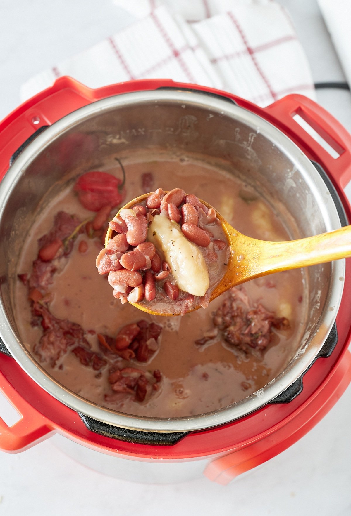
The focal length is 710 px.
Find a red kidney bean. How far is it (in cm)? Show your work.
Position in the image: (136, 229)
Edge pixels: (135, 245), (137, 213)
Apparent size = √((137 − 135)² + (245 − 213)²) = 32 px
Real size ≈ 1.9 cm
Depth = focal length × real size / apparent size = 710 × 1.9 / 32 = 42.2 cm
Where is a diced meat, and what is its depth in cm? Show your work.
Position in the image: (245, 322)
Edge pixels: (214, 314), (287, 328)
Apparent size = √((287 − 214)² + (328 − 314)²) = 74 px
Real size ≈ 5.2 cm
Depth = focal length × real size / apparent size = 710 × 5.2 / 74 = 49.9 cm
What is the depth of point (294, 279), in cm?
52.9
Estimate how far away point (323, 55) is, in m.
0.598
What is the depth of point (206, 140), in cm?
52.2
